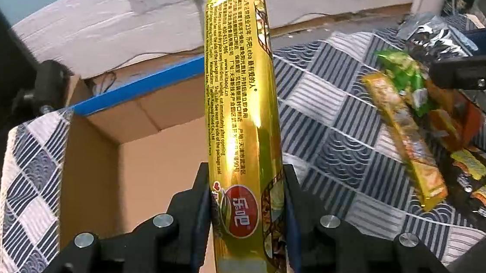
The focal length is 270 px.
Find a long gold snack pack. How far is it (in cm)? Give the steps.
Location: (243, 122)
Edges: (209, 165), (282, 160)
Size in the image = √((282 - 209)² + (165 - 160)²) = 73 px
Actual size ≈ 2.8 cm
Distance = focal length × actual size / size in the image = 270 × 2.8 / 73 = 10.4 cm
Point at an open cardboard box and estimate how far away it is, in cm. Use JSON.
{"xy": [142, 152], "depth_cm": 38.7}
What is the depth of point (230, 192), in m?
0.093
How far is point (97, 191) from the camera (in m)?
0.313
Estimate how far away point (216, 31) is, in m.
0.111
